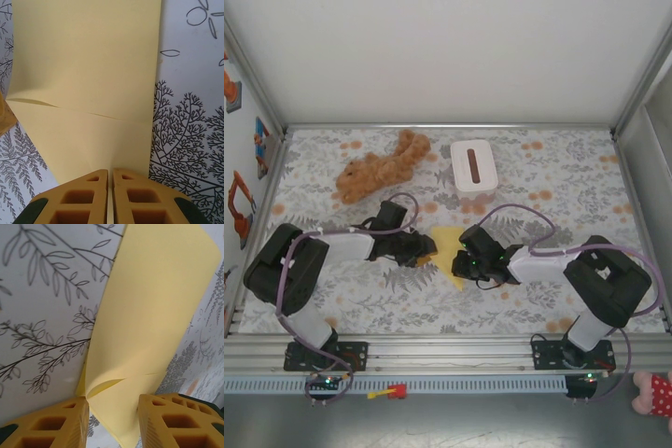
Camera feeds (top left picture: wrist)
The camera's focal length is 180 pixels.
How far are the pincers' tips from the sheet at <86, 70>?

2.2 inches

